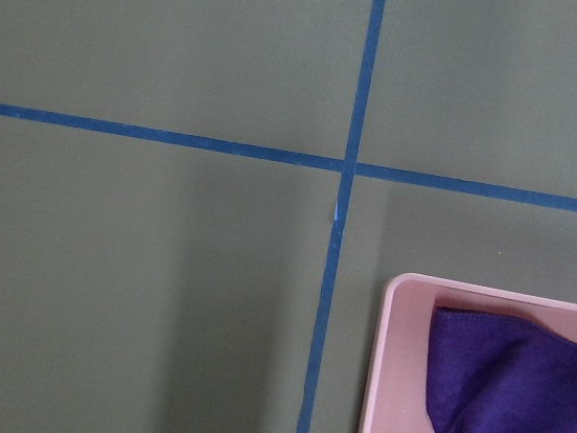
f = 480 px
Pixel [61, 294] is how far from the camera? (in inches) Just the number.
16

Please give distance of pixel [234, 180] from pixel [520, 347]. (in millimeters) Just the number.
255

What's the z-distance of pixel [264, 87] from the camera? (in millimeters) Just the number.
405

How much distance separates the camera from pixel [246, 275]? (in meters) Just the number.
0.40

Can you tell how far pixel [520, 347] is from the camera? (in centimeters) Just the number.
35

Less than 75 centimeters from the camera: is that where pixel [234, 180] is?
yes

